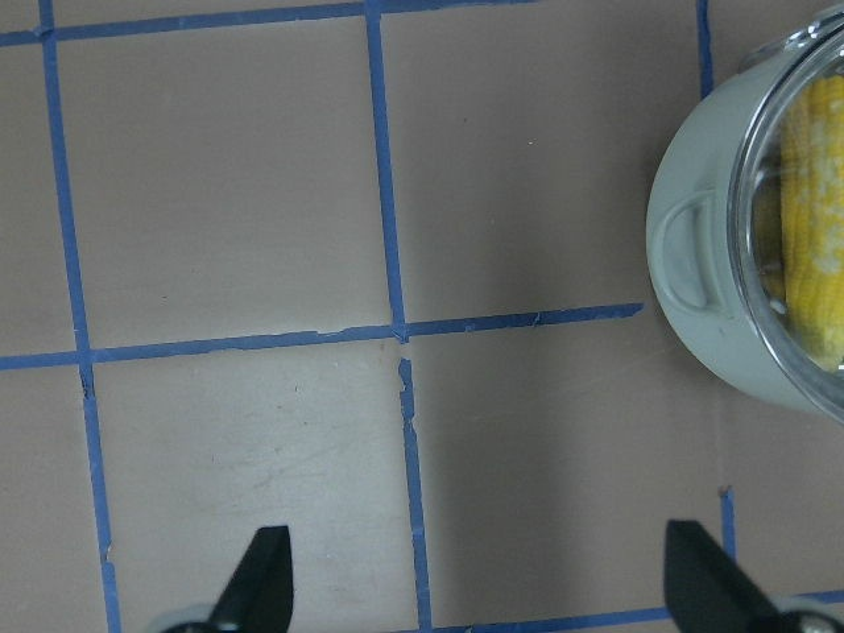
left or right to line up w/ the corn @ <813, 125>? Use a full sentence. Compared with the jaws, the corn @ <813, 125> is off to the right.
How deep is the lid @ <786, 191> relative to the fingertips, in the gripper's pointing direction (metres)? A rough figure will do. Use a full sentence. The lid @ <786, 191> lies ahead of the gripper tips, along the gripper axis, by 0.24 m.
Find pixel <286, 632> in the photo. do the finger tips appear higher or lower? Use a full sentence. In the photo, the finger tips appear higher than pixel <286, 632>.
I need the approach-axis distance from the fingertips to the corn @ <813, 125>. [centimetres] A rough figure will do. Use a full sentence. In the gripper's forward direction, the gap from the tips to the corn @ <813, 125> measures 22 cm.
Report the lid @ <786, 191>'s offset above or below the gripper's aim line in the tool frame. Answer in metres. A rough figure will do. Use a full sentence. For the arm to point straight at the lid @ <786, 191>, its up/down shift in the gripper's frame is 0.11 m up.
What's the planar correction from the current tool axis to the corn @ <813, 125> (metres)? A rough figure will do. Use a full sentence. To center the corn @ <813, 125> on the tool axis, the gripper moves 0.22 m to the right and 0.15 m up.
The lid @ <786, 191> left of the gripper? no
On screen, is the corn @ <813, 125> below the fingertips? No.
